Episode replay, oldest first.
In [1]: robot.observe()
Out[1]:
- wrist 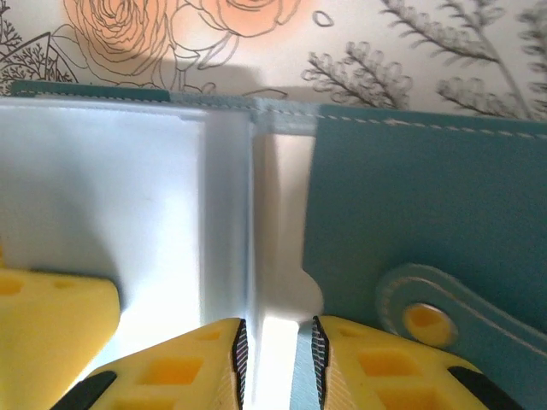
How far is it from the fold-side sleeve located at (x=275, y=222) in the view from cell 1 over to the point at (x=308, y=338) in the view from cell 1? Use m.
0.036 m
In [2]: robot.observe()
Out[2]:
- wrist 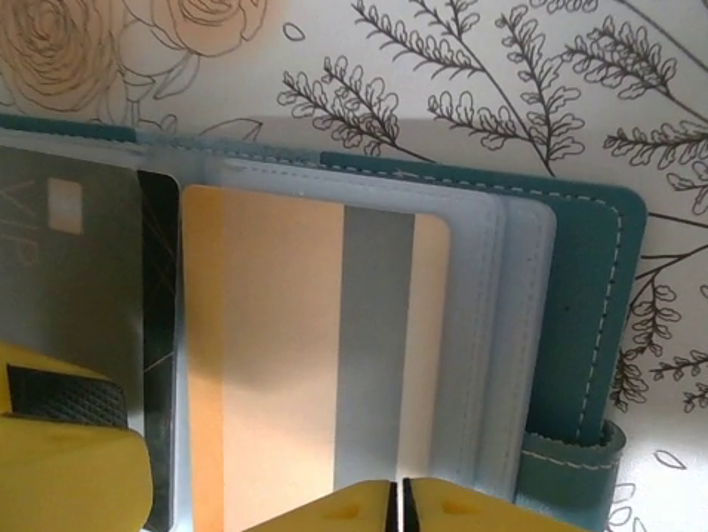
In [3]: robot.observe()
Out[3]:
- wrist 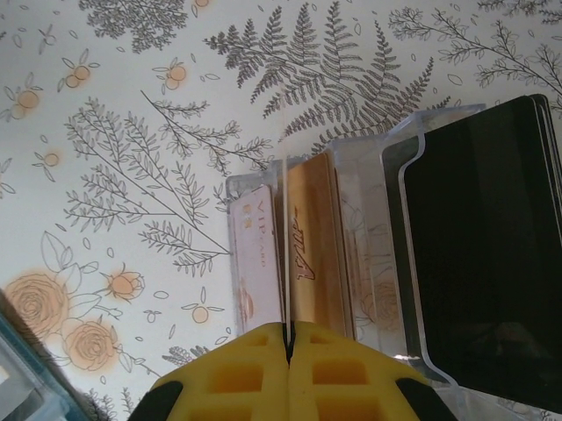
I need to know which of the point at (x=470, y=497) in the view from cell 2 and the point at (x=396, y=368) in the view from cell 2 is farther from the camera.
the point at (x=396, y=368) in the view from cell 2
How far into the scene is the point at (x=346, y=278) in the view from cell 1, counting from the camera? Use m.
0.086 m
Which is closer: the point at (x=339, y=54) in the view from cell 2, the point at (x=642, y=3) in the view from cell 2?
the point at (x=642, y=3) in the view from cell 2
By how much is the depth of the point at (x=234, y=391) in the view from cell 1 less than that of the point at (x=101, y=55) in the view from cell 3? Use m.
0.141 m
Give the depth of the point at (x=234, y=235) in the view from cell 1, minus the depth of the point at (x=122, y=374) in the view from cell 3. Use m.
-0.101 m
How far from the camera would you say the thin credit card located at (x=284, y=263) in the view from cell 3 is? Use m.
0.149 m
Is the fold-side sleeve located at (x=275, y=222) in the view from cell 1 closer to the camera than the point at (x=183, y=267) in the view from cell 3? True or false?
true
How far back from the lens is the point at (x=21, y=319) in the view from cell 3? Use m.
0.197 m
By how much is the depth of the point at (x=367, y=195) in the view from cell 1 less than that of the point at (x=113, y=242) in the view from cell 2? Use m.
0.045 m
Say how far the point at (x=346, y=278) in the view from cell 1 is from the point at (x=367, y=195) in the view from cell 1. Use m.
0.023 m
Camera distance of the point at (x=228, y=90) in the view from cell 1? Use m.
0.088 m
